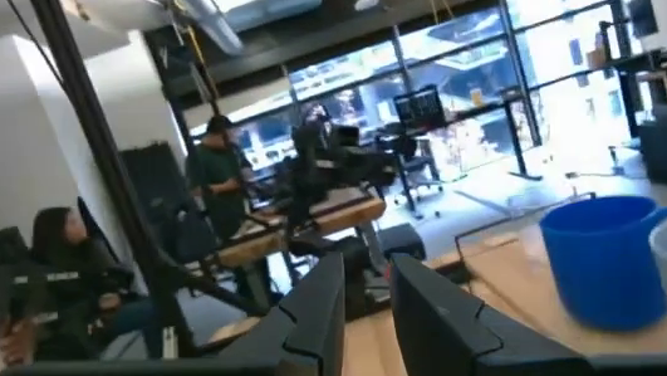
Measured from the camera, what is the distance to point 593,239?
29.4 centimetres

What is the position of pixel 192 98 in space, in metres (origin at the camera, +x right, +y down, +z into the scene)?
(-1.523, -0.963, 4.470)

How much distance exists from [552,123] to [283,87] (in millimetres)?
2945

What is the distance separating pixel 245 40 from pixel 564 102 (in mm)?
3495

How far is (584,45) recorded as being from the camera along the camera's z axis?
422.1cm

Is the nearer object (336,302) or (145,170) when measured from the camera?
(336,302)

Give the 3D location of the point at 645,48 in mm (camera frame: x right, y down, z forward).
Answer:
(2662, -1190, 3457)

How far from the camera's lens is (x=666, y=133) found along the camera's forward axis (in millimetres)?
2974

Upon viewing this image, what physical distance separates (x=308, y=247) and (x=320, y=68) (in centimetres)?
391.6

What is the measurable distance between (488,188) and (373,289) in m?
3.887

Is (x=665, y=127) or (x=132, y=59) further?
(x=132, y=59)

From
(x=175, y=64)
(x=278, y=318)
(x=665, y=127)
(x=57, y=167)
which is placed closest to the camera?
(x=278, y=318)

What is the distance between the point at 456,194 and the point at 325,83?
6.264ft

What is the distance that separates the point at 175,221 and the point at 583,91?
4.277 metres

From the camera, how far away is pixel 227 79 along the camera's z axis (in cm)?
459.4

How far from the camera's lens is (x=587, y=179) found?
362.7 centimetres

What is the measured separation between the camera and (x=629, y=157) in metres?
3.819

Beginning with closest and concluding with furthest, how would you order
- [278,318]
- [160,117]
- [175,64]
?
[278,318] < [175,64] < [160,117]

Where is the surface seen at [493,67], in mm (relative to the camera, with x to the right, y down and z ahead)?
(1740, -1312, 4458)

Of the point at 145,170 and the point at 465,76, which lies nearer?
the point at 145,170

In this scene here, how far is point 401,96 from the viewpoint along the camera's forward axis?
14.872ft

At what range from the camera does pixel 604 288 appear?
303 mm

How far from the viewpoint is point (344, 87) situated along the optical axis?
4.568 metres
